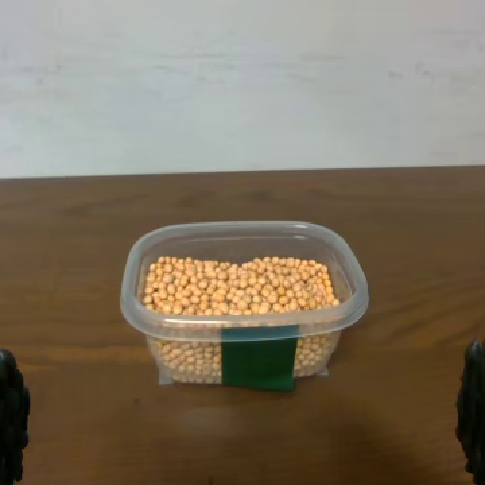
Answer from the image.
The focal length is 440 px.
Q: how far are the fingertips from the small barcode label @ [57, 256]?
I can't answer that: there isn't a small barcode label in the photo.
